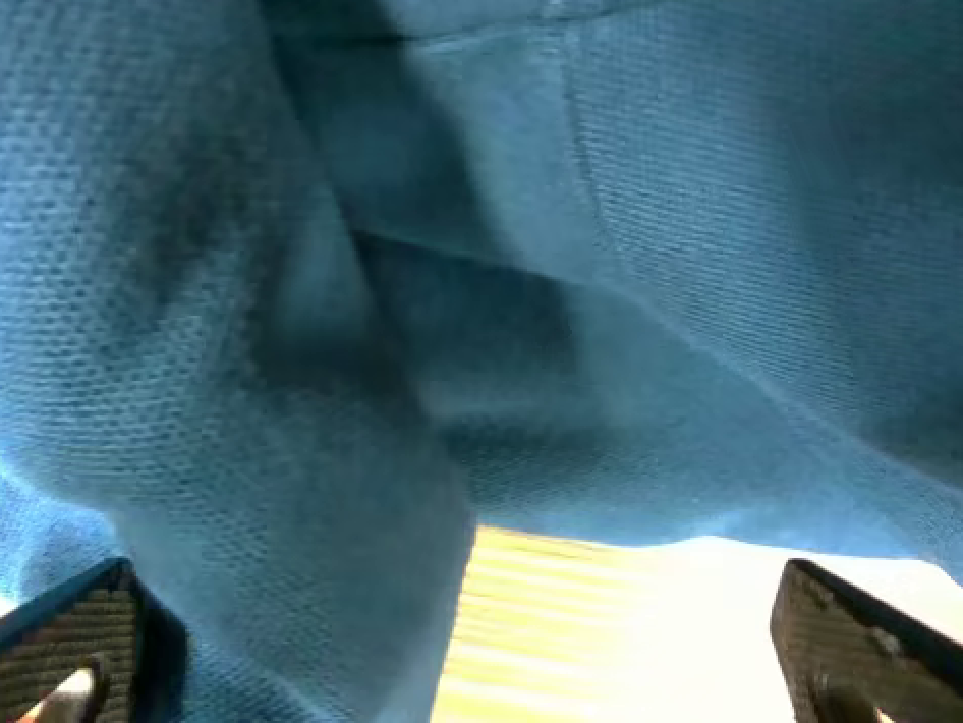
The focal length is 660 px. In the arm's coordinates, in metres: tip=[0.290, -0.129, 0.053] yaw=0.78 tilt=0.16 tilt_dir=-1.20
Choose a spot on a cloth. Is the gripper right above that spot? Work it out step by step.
Cloth: at (450, 322)
Going straight down, the gripper lands at: (476, 383)
Gap right in the image ≈ -0.006 m
Gap up in the image ≈ 0.013 m
Image right, in the arm's axes = (cos(yaw), sin(yaw)) = (cos(0.78), sin(0.78)) = (0.711, 0.703)
Image up, in the arm's axes = (-sin(yaw), cos(yaw)) = (-0.703, 0.711)
Move = gap right × image right + gap up × image up = -0.006 × (0.711, 0.703) + 0.013 × (-0.703, 0.711) = (-0.013, 0.005) m
New position = tip + move = (0.290, -0.129) + (-0.013, 0.005) = (0.277, -0.124) m
Distance to move = √((-0.013)² + 0.005²) = 0.014 m
Lined up (within 0.02 m)? 0.014 < 0.02, so yes
